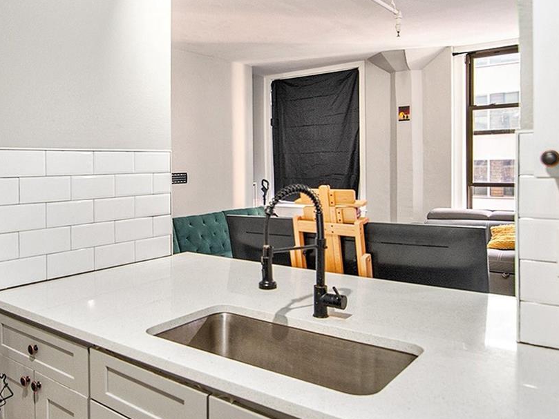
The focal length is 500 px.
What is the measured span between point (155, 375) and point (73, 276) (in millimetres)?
911

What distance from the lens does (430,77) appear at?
6.27 meters

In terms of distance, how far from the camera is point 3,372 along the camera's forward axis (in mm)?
1680

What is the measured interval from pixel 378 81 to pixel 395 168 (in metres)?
1.09

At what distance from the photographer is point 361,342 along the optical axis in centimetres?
145

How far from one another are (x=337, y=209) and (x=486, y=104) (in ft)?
14.4

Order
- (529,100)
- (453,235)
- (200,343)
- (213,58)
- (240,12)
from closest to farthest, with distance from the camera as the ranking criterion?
1. (529,100)
2. (200,343)
3. (453,235)
4. (240,12)
5. (213,58)

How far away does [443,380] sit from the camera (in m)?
1.16

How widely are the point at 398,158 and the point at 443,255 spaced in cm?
403

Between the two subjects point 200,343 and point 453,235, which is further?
point 453,235

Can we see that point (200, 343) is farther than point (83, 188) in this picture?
No

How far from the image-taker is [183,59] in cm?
539

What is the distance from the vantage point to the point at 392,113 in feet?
21.2

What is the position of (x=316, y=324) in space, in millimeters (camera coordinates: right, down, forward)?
(90, 324, 1507)

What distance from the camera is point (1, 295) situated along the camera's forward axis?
1.67 meters

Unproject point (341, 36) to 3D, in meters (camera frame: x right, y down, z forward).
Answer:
(0.59, -1.73, 5.03)

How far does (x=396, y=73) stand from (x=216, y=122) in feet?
7.57

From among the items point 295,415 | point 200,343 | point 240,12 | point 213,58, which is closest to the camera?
point 295,415

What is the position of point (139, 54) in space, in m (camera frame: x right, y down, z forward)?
(-0.65, -0.72, 2.20)

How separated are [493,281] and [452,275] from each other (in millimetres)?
1532

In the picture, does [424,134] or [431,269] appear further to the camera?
[424,134]

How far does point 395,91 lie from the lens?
21.1 ft

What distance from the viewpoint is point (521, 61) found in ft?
4.33
